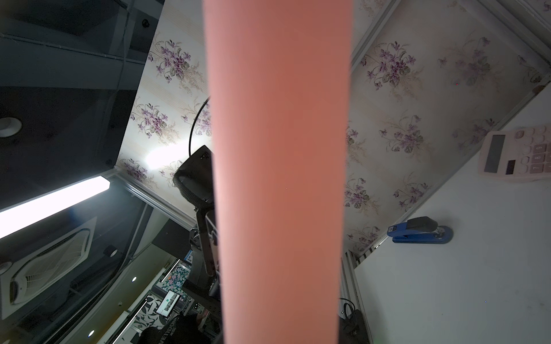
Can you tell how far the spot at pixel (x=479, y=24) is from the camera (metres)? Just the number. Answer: 0.485
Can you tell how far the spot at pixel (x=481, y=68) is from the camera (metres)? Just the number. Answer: 0.511
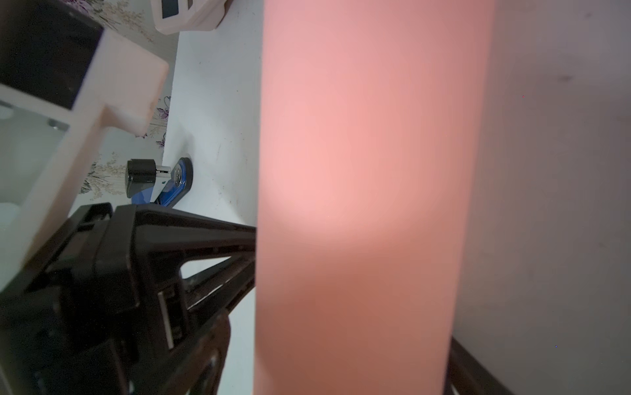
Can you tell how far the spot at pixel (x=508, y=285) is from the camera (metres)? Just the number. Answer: 0.070
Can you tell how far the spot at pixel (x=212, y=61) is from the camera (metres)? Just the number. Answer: 0.204
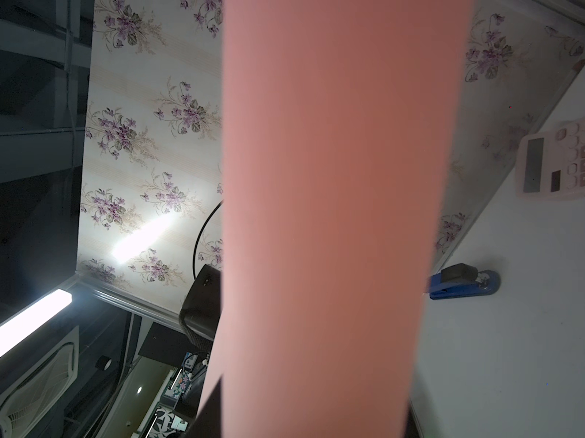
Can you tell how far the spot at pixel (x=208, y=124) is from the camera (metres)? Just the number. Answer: 0.599
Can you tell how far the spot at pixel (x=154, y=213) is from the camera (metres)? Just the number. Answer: 0.687
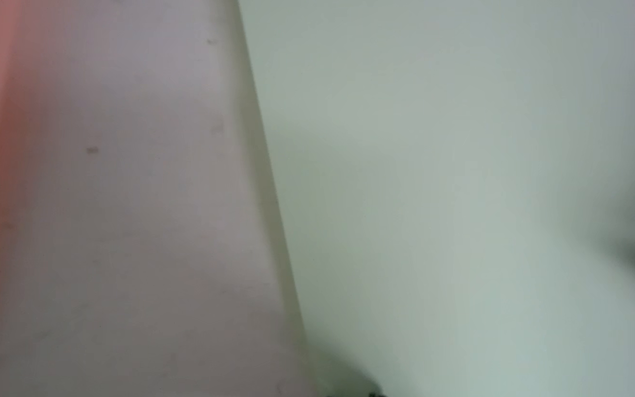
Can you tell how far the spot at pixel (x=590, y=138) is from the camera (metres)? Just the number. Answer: 0.132
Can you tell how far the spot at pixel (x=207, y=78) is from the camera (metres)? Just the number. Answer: 0.082
